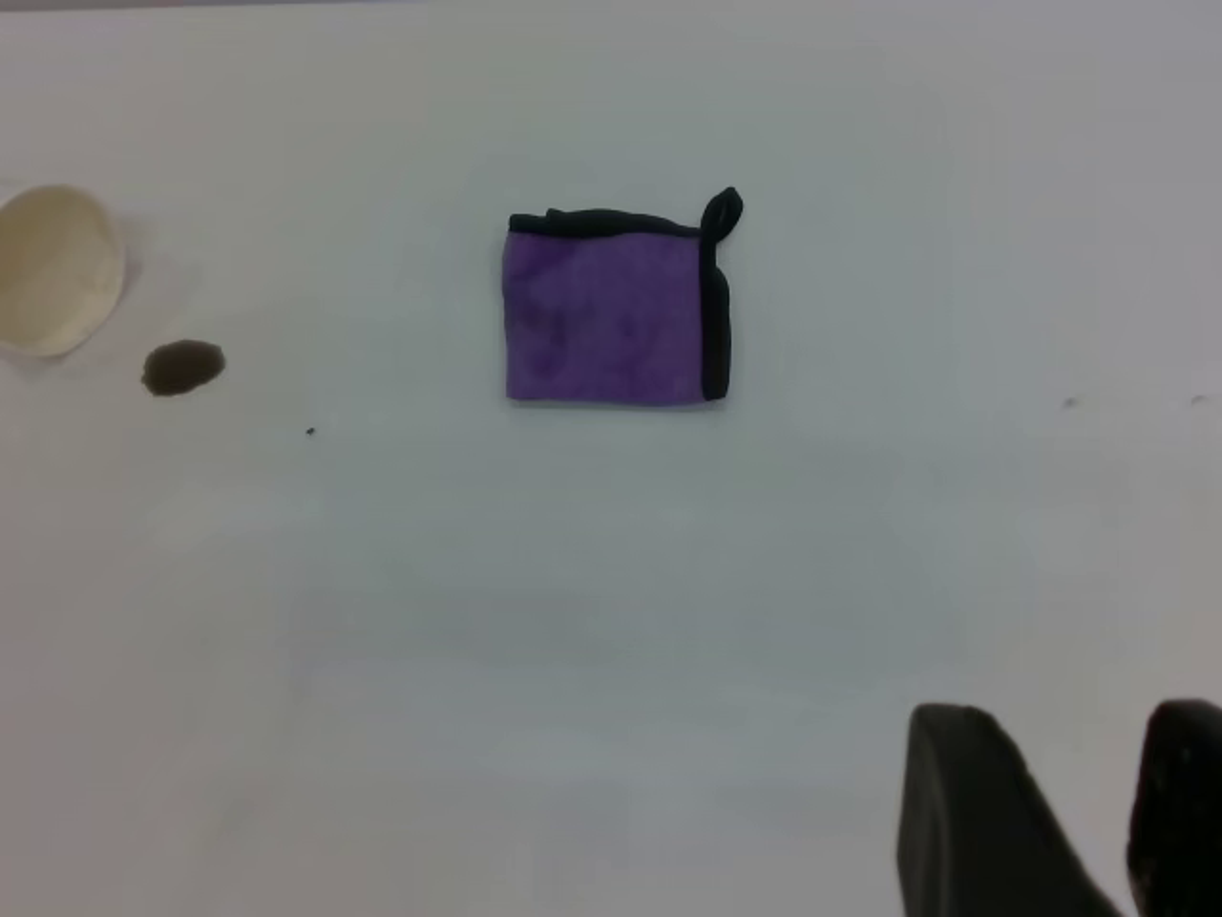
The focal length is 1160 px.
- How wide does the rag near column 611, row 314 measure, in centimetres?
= 11.8
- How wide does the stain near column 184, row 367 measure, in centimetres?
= 4.2
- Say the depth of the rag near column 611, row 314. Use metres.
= 0.603
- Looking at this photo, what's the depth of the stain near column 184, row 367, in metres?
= 0.604
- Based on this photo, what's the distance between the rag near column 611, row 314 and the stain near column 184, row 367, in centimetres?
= 22.3
